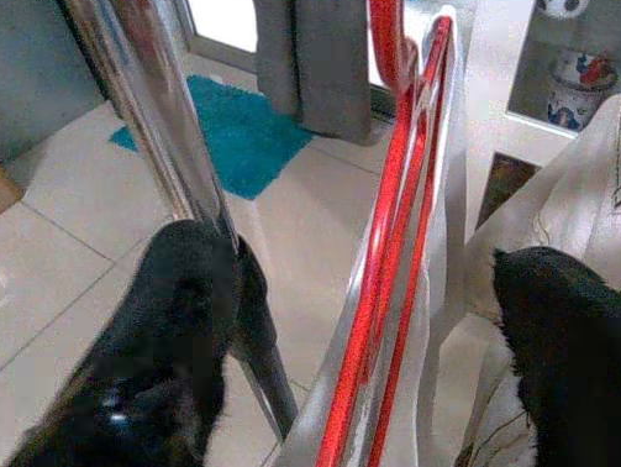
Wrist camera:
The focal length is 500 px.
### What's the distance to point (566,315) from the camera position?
7.9 centimeters

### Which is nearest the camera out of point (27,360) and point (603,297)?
Point (603,297)

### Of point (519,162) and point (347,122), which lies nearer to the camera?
Point (519,162)

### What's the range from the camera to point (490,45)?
53.4 centimeters

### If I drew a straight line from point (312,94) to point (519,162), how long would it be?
56.9 centimeters

